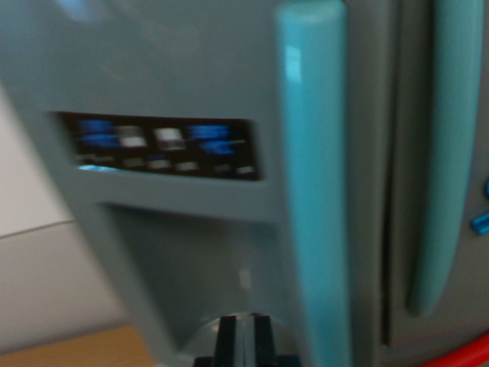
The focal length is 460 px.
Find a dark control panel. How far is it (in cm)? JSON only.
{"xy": [160, 144], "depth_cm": 17.9}
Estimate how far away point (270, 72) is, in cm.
14.3
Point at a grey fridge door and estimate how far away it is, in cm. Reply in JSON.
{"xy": [167, 69], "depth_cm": 15.5}
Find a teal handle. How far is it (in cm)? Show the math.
Location: (313, 183)
Endpoints: (286, 184), (344, 183)
Span in pixels = √((344 − 286)² + (184 − 183)²) = 58 px
Real span ≈ 1.9 cm
Depth = focal length × real span ÷ span in pixels = 460 × 1.9 ÷ 58 = 15.1 cm
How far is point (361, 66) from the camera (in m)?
0.136
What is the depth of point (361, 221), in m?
0.179
